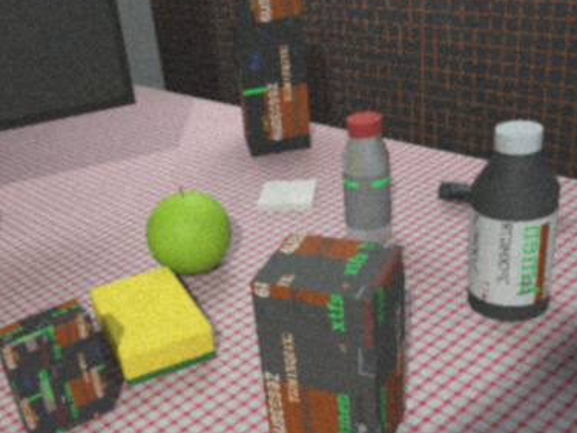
I need to know which is nearer the camera, the tile located at x=287, y=195 or the box located at x=333, y=346. Answer: the box
which is nearer, pixel x=19, y=358 or pixel x=252, y=358 Answer: pixel x=19, y=358
Depth check: which is nearer the camera, pixel x=493, y=257 or pixel x=352, y=413? Answer: pixel x=352, y=413
Estimate the distance from the camera to pixel x=301, y=307. (Unit: centimeters) Answer: about 43 cm
Pixel x=77, y=23 vs pixel x=524, y=320, which is nearer the lens? Answer: pixel x=524, y=320
Length of the straight line joining the tile located at x=287, y=195 and the box located at x=333, y=346 in centimeters? Answer: about 39 cm
